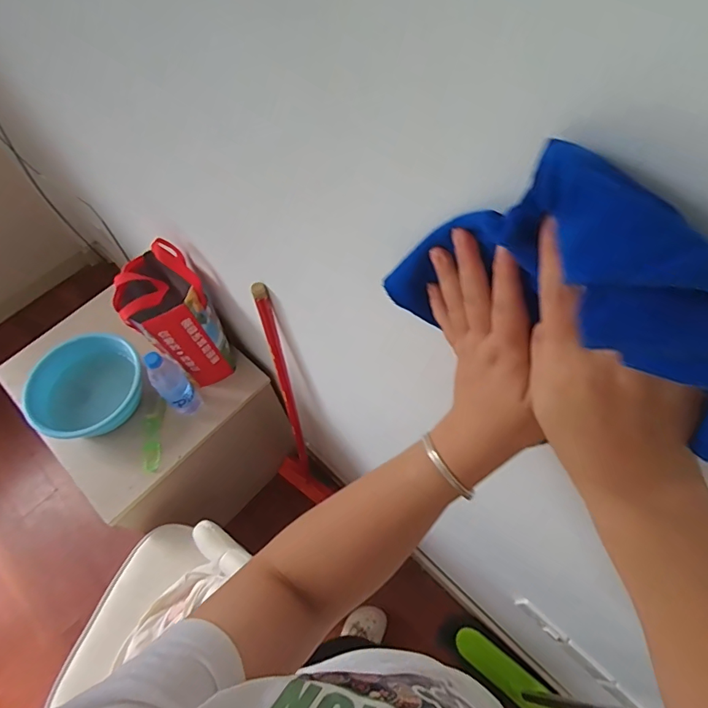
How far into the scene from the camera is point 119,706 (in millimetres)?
253

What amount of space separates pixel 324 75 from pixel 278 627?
169.3 centimetres

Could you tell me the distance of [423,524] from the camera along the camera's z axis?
376mm

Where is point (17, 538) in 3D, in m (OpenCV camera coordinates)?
(-1.073, 0.590, 1.498)

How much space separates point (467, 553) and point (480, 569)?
41mm

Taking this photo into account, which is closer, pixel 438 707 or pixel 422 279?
pixel 438 707

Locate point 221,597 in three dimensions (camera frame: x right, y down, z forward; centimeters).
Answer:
(-10.1, 18.7, 35.9)

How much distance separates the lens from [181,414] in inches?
41.42

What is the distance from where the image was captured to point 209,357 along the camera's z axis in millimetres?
1021

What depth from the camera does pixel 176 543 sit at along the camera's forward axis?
1080 mm

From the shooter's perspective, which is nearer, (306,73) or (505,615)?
(505,615)

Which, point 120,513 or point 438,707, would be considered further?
point 120,513

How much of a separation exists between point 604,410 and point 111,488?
1.005 metres

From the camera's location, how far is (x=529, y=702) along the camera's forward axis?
112.7cm

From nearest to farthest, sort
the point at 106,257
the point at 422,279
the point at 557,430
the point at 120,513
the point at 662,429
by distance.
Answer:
the point at 662,429
the point at 557,430
the point at 422,279
the point at 120,513
the point at 106,257

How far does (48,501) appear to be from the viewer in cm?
152.2

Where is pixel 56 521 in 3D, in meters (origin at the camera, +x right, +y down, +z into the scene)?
(-0.965, 0.544, 1.522)

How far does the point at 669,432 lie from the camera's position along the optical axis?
234 mm

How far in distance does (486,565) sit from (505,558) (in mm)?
45

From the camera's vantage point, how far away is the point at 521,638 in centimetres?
98.0

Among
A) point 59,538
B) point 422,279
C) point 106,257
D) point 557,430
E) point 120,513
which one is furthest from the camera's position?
point 106,257

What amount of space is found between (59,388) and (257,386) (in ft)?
1.474

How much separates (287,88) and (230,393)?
1.133 m
